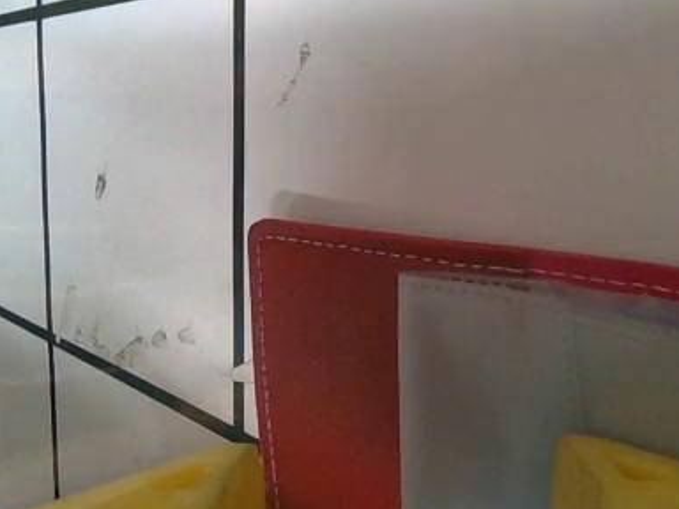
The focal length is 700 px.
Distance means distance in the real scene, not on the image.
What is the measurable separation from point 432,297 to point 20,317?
18.7 centimetres

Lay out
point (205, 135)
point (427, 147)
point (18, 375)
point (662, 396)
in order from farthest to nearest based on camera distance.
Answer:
point (18, 375), point (205, 135), point (427, 147), point (662, 396)

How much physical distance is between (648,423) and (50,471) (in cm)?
21.1

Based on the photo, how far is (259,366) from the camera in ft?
0.47

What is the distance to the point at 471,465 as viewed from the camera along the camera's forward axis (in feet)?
0.35

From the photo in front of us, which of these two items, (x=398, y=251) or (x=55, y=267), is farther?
(x=55, y=267)

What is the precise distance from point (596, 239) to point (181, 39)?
0.354 ft

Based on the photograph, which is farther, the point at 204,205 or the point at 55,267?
the point at 55,267

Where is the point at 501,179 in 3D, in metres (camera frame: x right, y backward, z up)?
(0.024, -0.102, 0.011)

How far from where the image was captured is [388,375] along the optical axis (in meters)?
0.12

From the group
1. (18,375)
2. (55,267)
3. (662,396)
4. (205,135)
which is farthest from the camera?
(18,375)

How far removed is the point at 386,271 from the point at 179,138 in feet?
0.24

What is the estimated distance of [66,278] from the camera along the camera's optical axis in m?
0.22

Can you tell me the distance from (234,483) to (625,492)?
0.04m

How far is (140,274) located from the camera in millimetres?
184

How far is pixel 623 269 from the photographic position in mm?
88

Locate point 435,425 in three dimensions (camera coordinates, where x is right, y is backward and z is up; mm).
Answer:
(15, -109, -26)

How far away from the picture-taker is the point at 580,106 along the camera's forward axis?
92 millimetres

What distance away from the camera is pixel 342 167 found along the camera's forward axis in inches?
4.97

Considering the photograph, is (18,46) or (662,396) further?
(18,46)

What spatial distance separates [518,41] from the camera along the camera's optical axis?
97 mm

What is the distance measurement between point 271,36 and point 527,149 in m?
0.06

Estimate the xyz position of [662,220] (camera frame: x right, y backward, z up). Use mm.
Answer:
(41, -86, 4)
